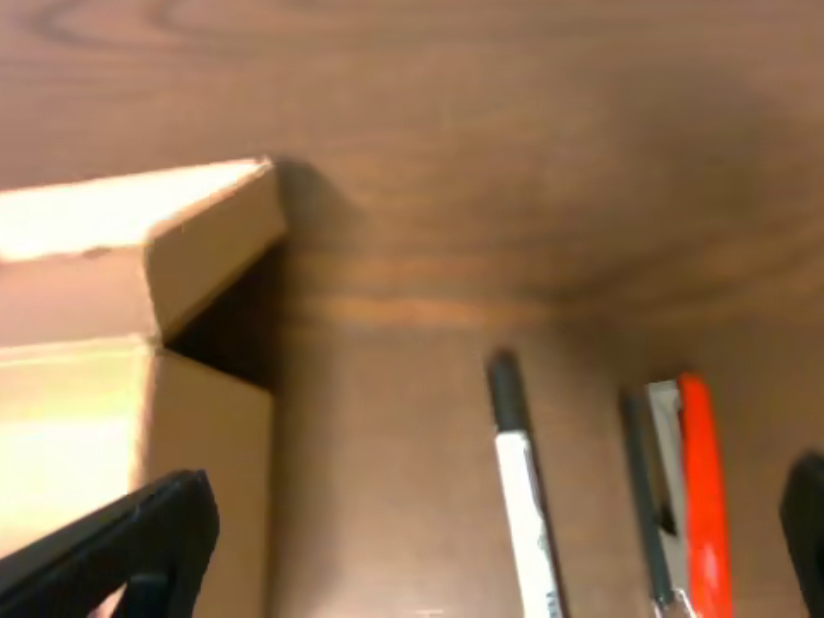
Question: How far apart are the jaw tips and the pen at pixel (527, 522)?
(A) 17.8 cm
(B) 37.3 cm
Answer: (A) 17.8 cm

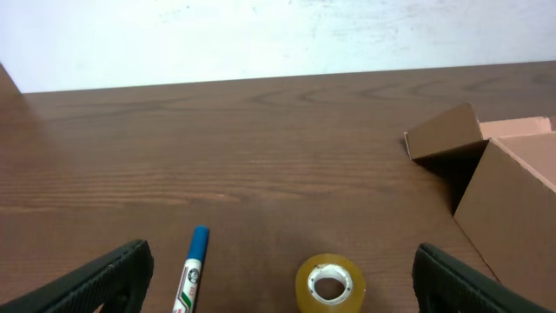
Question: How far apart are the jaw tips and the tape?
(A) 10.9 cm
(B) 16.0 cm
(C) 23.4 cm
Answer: (B) 16.0 cm

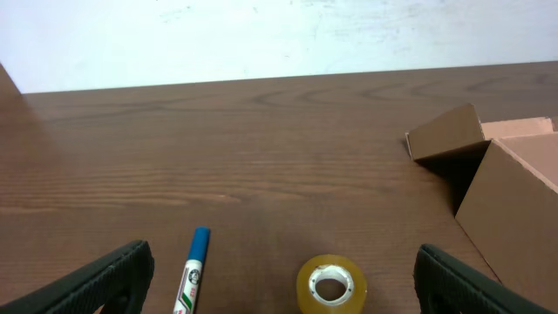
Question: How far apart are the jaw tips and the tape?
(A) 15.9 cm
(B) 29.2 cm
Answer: (A) 15.9 cm

